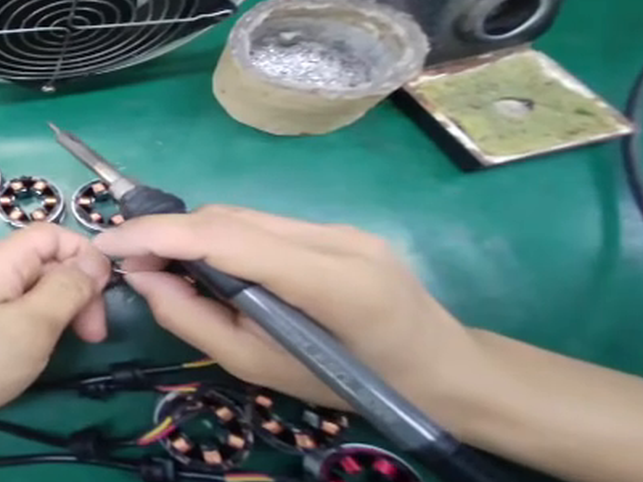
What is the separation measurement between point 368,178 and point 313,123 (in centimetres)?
4.6

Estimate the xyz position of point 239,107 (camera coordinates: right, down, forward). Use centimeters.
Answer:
(-2.9, -9.0, 29.3)

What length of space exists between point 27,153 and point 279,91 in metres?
0.14

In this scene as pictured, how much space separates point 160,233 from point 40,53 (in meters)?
0.14

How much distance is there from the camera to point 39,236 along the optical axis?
0.683 ft

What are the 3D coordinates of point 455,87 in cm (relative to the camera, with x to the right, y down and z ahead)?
(6.6, -10.5, 33.2)

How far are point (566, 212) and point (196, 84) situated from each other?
178 millimetres

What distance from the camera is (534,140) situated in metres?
0.34

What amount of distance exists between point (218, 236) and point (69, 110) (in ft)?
0.54

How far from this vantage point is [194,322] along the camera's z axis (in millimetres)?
213

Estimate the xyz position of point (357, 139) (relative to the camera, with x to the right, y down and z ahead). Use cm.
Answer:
(2.3, -7.0, 32.7)

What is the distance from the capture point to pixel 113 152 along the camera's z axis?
0.915ft

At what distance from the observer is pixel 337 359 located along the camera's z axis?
18.8cm

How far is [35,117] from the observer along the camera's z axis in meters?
0.27

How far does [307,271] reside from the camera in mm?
185

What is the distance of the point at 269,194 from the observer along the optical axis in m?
0.30

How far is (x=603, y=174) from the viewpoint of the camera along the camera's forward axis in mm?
351
